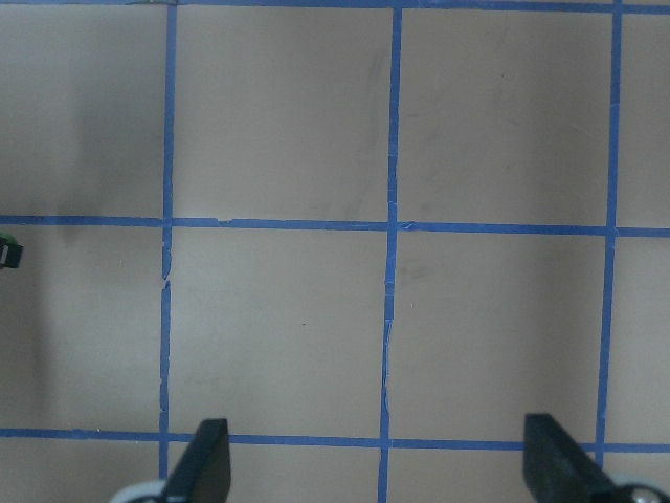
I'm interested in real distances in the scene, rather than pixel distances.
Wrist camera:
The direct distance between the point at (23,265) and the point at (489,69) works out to 0.552m.
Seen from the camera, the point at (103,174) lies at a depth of 0.529m.
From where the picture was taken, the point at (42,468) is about 0.538m away.
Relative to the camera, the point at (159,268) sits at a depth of 0.532m.
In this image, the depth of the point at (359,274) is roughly 0.530m.
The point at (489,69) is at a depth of 0.522m.
